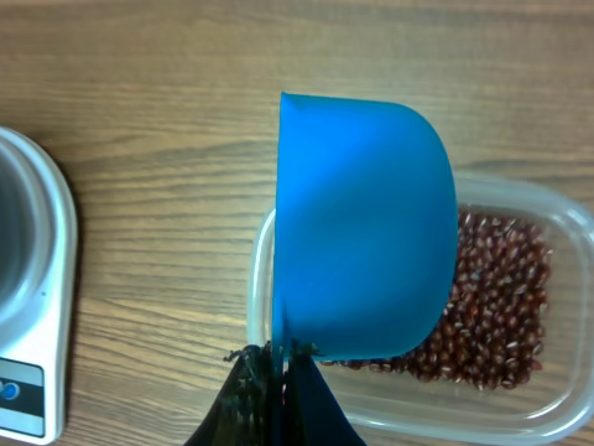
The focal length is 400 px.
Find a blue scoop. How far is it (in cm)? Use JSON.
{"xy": [365, 193], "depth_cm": 9.9}
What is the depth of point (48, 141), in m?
0.298
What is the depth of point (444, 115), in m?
0.246
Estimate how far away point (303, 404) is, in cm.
6.5
